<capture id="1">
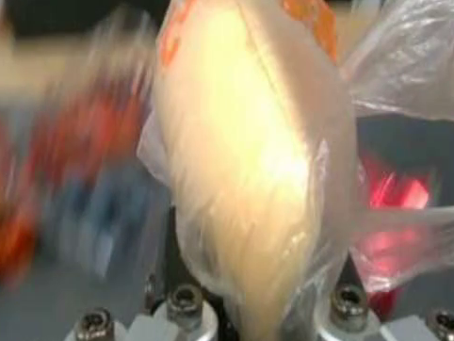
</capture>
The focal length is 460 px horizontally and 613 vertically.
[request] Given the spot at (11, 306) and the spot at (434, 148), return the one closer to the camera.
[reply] spot at (11, 306)
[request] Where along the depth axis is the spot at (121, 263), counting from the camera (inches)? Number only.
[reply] 10.8
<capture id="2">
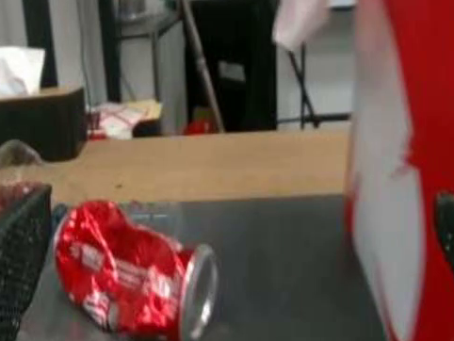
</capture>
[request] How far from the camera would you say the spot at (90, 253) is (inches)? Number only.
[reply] 14.0
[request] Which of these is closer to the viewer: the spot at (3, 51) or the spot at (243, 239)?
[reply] spot at (243, 239)
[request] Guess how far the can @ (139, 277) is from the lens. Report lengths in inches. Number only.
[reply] 13.0
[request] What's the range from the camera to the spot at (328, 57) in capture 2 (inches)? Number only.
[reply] 106.4
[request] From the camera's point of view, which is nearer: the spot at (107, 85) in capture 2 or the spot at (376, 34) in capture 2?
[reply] spot at (376, 34) in capture 2
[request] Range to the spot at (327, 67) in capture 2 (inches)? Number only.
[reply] 107.0
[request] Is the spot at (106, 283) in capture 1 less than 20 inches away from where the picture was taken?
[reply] Yes
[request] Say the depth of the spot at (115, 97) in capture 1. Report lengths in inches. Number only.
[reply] 15.4
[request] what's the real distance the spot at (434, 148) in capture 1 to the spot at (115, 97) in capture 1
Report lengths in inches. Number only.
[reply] 10.2
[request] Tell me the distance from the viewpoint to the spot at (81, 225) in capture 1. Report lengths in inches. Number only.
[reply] 10.8
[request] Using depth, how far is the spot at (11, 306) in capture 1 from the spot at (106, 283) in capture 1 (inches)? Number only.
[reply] 2.1
